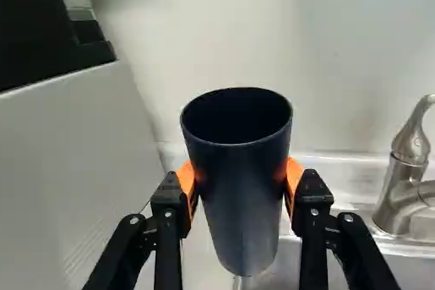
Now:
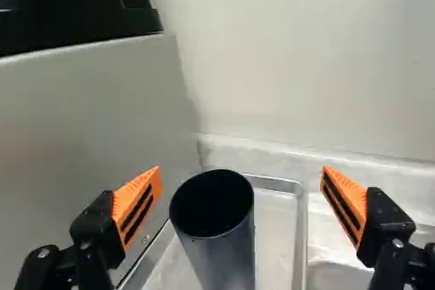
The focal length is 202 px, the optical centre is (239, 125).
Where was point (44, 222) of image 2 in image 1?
[20, 228]
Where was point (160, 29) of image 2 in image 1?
[114, 58]
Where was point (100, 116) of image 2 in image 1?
[62, 137]
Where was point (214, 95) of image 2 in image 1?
[171, 108]
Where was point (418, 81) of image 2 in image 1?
[327, 89]
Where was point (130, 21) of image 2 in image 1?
[85, 55]
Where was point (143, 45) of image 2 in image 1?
[97, 74]
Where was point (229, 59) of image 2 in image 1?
[181, 77]
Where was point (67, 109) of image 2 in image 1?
[33, 135]
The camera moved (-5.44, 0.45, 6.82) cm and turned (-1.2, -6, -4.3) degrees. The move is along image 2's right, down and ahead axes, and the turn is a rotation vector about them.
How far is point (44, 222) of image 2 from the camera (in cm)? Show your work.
Match in image 1: (20, 228)
Lens distortion: too large to triangulate
Depth by eye ≈ 18.4 cm
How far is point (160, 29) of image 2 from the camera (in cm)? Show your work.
Match in image 1: (114, 58)
Lens distortion: small
With the camera's turn undone = (114, 58) rotated by (1.2, 6, 4.3) degrees = (146, 49)
Parallax in y = 49 - 29 = 20 px
Pixels from centre = 49 - 125 = -76 px
Depth = (focal length · move down - pixels from centre · move ahead) / parallax = (202 · 0.45 - (-76) · 6.82) / 20 = (90.9 - (-518.32)) / 20 = 609.22 / 20 = 30.5 cm
